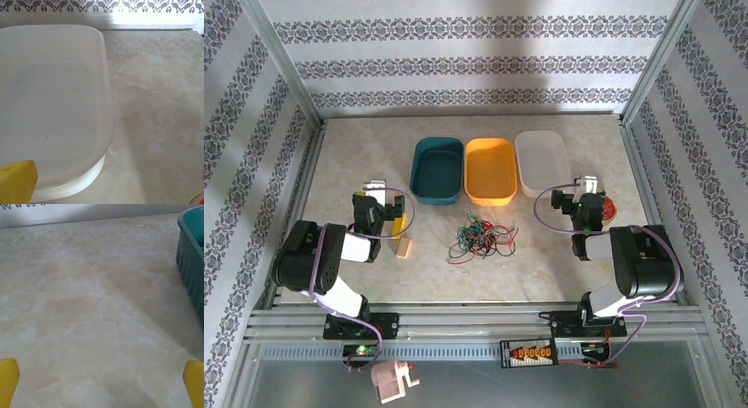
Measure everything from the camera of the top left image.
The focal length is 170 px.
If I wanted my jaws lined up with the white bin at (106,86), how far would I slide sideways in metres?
Left by 0.012m
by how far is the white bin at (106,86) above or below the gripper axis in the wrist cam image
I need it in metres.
Up by 0.019m
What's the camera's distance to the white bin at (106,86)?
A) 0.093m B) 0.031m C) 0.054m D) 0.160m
D)
